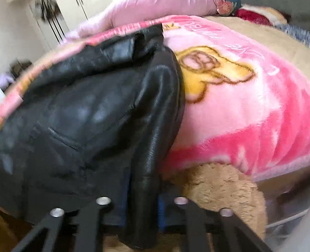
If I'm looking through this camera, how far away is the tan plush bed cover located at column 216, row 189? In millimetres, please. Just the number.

115

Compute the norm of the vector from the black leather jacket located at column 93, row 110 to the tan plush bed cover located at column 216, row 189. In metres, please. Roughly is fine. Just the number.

0.15

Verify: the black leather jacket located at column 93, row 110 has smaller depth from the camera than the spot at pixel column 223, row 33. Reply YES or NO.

YES

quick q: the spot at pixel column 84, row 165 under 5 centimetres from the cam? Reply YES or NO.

NO

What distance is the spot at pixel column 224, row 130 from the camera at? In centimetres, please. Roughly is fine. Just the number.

14

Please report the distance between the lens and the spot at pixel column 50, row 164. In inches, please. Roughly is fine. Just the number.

5

